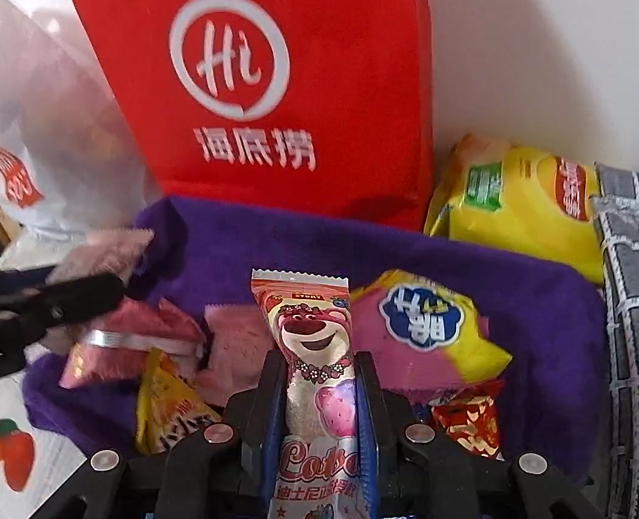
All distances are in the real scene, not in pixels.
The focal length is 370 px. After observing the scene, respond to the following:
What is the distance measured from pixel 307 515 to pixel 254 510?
0.022 metres

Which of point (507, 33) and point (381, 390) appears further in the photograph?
point (507, 33)

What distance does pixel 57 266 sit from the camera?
0.160m

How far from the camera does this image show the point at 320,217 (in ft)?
0.857

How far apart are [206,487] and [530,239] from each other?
0.238 meters

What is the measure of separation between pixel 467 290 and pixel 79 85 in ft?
1.197

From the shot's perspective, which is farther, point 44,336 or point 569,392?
point 569,392

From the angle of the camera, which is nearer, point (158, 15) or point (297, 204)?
point (158, 15)

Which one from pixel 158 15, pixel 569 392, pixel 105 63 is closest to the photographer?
pixel 569 392

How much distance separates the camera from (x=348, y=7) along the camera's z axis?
0.148m

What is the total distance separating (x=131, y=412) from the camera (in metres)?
0.214

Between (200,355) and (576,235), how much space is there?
0.268 metres

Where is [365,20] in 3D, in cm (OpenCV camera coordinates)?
(2.2, -11.3, 15.0)

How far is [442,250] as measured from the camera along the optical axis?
23.3cm

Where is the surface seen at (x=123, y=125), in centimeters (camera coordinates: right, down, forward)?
(-18.4, -12.7, 30.1)

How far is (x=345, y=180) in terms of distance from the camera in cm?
23.3

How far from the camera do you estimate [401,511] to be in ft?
0.212

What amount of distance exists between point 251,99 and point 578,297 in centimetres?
23.5

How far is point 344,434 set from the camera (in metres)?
0.096

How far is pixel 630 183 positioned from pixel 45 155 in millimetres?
478

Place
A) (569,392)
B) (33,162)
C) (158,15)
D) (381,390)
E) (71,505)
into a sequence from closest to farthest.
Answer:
(71,505), (381,390), (569,392), (158,15), (33,162)

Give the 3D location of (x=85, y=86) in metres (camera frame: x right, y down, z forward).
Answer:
(-0.215, -0.160, 0.267)

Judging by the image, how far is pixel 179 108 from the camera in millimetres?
234
